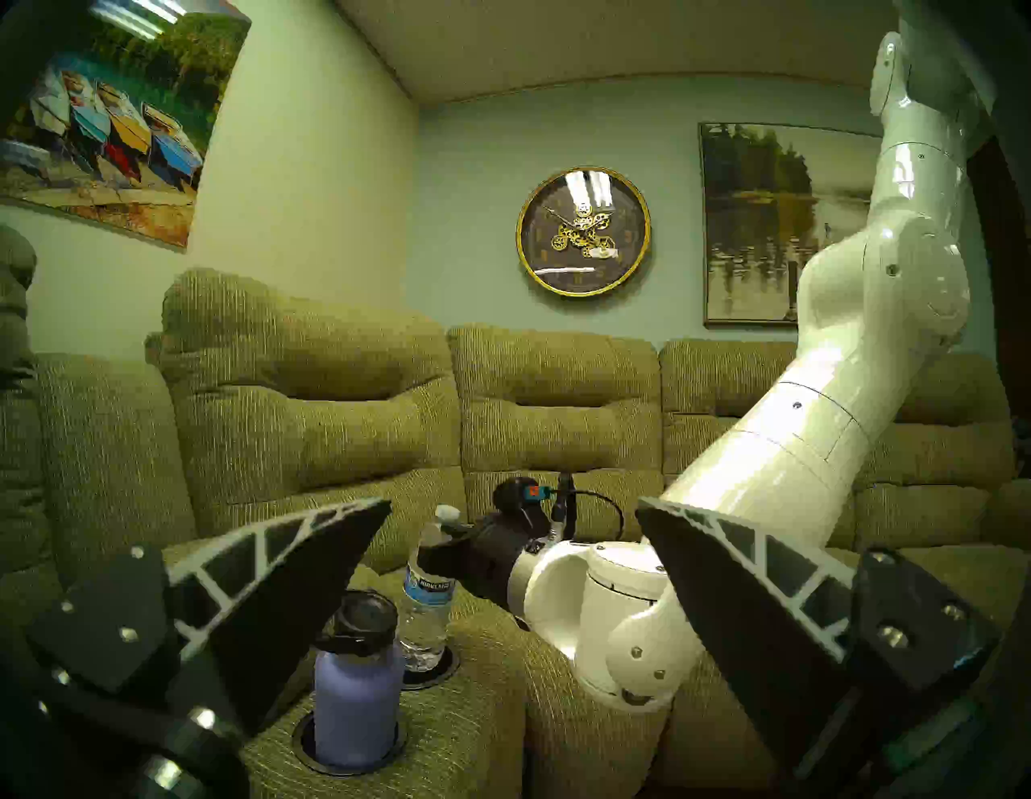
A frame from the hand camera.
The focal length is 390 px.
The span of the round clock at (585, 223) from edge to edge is 58.9 centimetres.
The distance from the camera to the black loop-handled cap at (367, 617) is 27.0 centimetres.
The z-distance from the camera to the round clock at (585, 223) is 170.1 centimetres.
